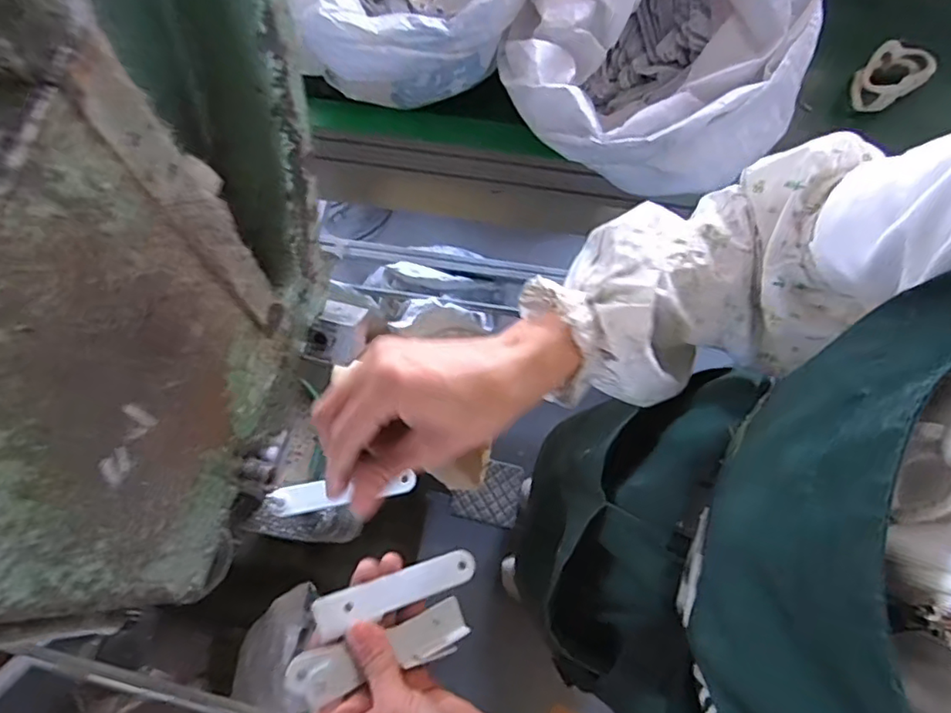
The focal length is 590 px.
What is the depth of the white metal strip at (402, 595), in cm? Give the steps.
Edges: (314, 624), (472, 555)
Real span ≈ 10.4 cm
Span in pixels = sqrt((472 - 314)^2 + (624 - 555)^2) = 172 px
Depth = focal length * real span / span in pixels = 590 * 10.4 / 172 = 35.7 cm
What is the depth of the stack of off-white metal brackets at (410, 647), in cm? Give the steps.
Edges: (286, 692), (462, 616)
Real span ≈ 11.3 cm
Span in pixels = sqrt((462 - 286)^2 + (692 - 616)^2) = 192 px
Depth = focal length * real span / span in pixels = 590 * 11.3 / 192 = 34.7 cm
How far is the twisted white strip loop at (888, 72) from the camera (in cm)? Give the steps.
Edges: (851, 108), (934, 55)
Real span ≈ 12.0 cm
Span in pixels = sqrt((934 - 851)^2 + (108 - 55)^2) = 98 px
Depth = focal length * real span / span in pixels = 590 * 12.0 / 98 = 72.2 cm
